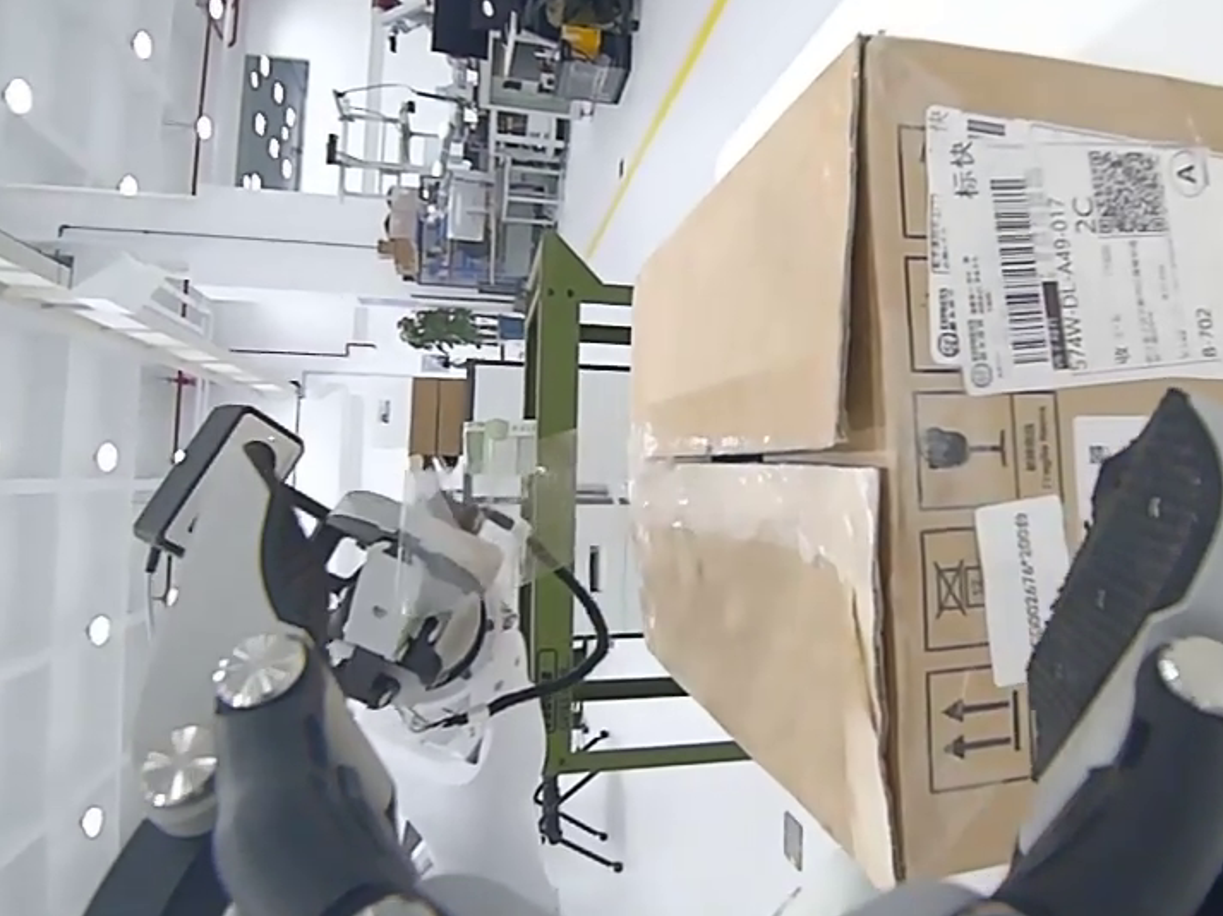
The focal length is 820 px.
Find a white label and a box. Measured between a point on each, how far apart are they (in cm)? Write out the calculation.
White label: at (1093, 256), depth ≈ 24.4 cm
Box: at (827, 419), depth ≈ 23.8 cm
Offset across the image ≈ 9.6 cm
Depth offset = 24.4 - 23.8 = 0.6 cm
Total distance = √(offset across the image² + depth offset²) = √(9.6² + 0.6²) = 9.6 cm
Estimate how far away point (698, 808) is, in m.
2.902
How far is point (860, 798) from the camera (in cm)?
22.6
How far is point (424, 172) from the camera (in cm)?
568.1
